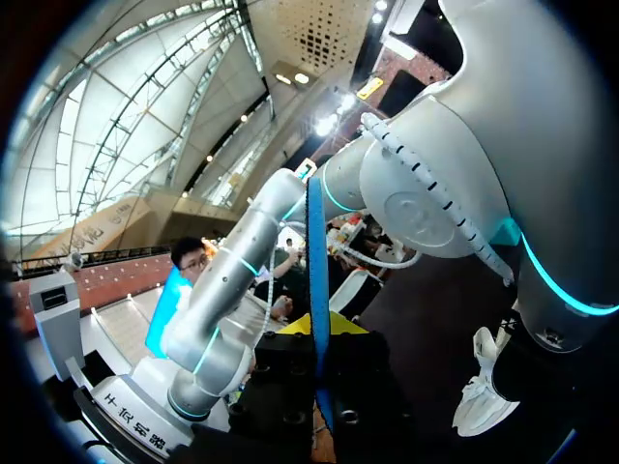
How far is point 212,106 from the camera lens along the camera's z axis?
3760 mm

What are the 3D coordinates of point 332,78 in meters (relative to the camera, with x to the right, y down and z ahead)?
(0.296, -5.235, 5.206)

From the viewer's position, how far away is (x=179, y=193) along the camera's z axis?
4.62 meters

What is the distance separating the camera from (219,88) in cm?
347.5

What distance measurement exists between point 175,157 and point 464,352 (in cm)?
579.3

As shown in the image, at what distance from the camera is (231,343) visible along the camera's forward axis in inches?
12.85

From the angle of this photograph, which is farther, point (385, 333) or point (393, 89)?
point (393, 89)

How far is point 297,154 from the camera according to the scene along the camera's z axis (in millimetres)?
6894

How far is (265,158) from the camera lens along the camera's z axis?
21.179ft

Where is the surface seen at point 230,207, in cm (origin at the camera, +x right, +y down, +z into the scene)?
(-333.8, -110.1, 677.4)

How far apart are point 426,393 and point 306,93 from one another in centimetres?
723.6

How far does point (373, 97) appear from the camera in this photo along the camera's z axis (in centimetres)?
527.0

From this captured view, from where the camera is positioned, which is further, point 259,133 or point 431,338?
point 259,133

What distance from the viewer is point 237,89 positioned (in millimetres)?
4006

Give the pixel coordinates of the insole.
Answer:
(317,289)

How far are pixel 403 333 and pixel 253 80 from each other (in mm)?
6341

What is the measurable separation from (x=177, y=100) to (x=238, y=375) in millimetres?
4943

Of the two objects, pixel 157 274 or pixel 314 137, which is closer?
pixel 157 274
